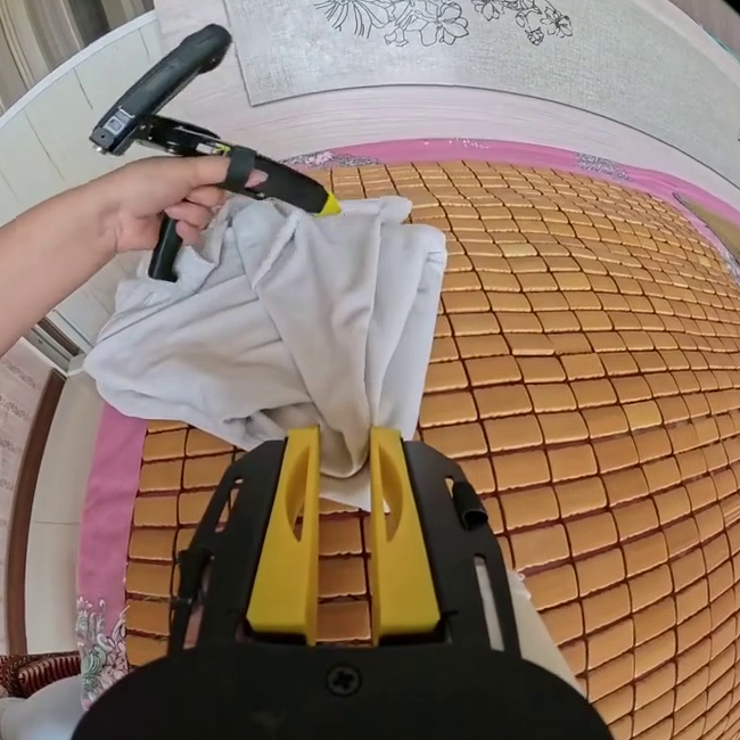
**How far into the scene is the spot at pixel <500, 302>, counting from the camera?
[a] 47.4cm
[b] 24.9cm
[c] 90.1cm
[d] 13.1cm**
[b] 24.9cm

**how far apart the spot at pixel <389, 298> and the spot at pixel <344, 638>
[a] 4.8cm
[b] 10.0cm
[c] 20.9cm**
[c] 20.9cm

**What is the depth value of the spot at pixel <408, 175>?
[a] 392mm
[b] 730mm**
[a] 392mm

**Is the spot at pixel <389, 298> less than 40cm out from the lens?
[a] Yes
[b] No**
[a] Yes

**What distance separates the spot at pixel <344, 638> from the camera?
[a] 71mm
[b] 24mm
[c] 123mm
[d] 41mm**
[c] 123mm

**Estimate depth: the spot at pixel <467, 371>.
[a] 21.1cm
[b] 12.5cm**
[a] 21.1cm

